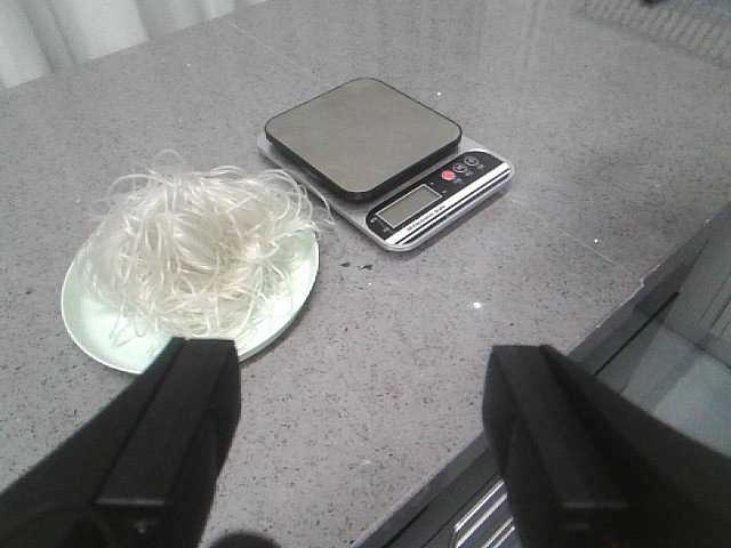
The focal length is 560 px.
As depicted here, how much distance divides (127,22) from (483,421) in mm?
741

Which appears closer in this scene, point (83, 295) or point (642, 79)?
point (83, 295)

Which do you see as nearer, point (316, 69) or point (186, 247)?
point (186, 247)

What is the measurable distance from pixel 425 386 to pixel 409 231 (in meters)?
0.12

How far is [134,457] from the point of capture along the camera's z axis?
7.9 cm

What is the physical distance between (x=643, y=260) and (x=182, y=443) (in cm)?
41.8

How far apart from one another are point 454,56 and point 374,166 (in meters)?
0.27

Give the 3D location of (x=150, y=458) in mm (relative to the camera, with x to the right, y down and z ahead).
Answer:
(-30, 29, 79)

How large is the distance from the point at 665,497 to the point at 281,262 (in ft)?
1.17

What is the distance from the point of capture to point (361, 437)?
338 mm

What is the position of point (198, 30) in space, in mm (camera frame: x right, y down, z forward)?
(-221, -288, 742)

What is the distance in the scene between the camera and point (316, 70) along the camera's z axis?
0.66 m

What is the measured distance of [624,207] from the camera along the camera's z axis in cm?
46.9

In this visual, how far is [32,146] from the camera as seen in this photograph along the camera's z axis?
568 millimetres

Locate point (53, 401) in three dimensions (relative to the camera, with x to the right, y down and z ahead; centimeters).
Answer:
(-20.1, 9.8, 36.3)

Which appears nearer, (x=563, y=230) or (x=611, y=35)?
(x=563, y=230)

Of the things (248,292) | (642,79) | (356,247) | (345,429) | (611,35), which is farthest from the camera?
(611,35)

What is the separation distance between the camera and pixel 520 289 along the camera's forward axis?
0.41m

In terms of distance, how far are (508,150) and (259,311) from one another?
28.7 centimetres

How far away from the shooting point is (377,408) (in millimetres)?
351

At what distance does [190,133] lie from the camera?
57.4 cm

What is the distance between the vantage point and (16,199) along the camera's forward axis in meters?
0.51

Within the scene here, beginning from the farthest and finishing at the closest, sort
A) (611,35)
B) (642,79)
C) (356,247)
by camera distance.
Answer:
(611,35), (642,79), (356,247)
